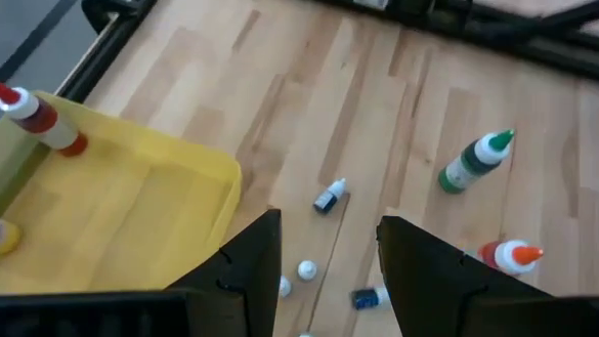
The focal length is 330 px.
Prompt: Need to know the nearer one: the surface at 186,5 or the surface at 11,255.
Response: the surface at 11,255

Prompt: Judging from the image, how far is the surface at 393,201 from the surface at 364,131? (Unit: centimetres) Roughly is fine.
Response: 10 centimetres

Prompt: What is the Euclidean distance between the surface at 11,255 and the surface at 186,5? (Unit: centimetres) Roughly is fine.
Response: 39 centimetres

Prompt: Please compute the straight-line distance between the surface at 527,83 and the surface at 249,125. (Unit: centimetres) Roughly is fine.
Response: 39 centimetres

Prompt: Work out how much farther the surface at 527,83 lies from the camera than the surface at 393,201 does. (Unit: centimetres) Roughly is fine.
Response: 7 centimetres

